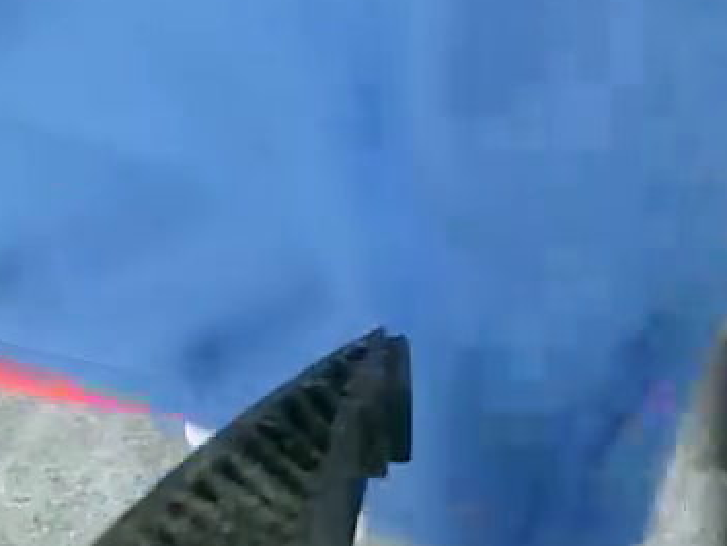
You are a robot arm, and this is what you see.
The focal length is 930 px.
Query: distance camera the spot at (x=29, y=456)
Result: 0.269 m
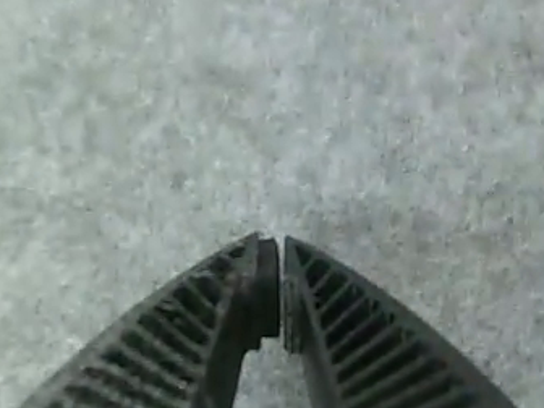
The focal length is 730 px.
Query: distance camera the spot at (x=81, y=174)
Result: 0.134 m
